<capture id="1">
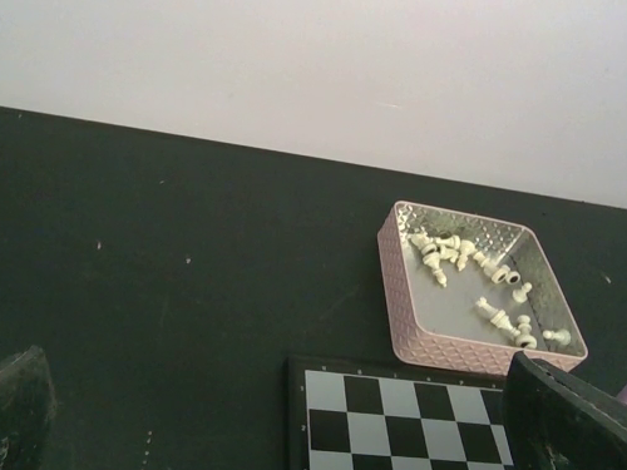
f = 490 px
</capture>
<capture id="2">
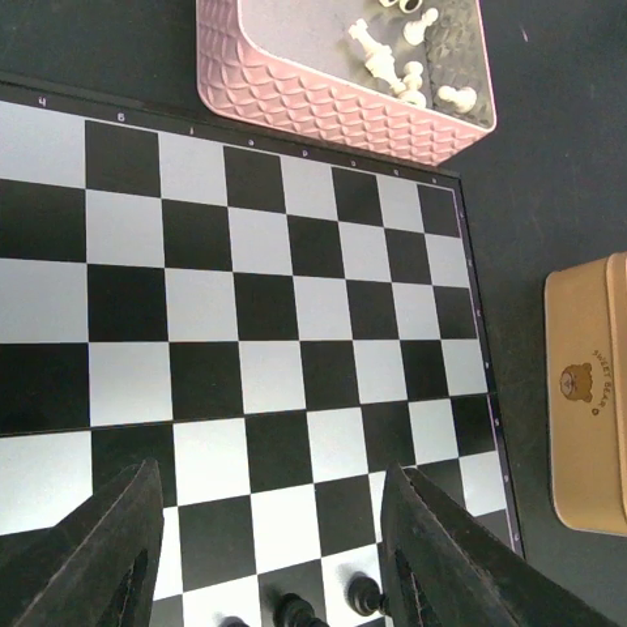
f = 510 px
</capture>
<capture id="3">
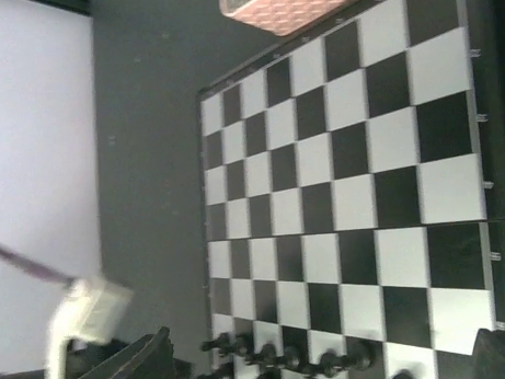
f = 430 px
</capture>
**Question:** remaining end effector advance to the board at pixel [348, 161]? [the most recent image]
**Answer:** 0.176m

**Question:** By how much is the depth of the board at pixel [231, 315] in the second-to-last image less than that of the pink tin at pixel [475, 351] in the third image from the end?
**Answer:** 0.206m

